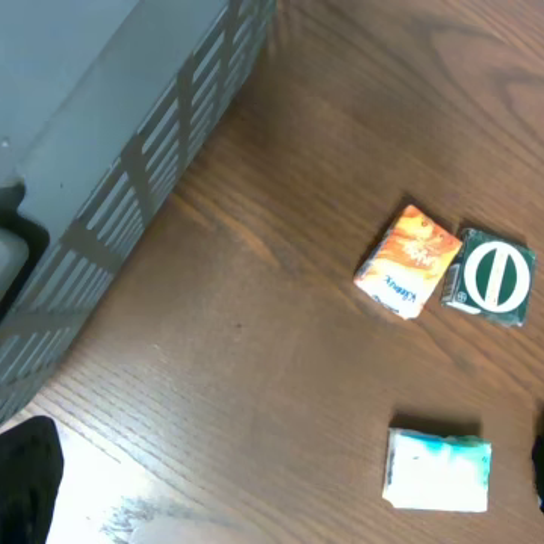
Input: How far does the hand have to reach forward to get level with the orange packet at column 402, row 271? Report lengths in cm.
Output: 26.2 centimetres
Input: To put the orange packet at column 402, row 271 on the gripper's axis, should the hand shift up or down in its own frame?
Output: down
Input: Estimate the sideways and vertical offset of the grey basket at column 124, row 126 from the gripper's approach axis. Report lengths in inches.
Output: left: 2.4 inches, up: 1.7 inches
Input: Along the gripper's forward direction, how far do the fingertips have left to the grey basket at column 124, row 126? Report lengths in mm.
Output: 113 millimetres
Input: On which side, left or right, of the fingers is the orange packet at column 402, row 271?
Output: right
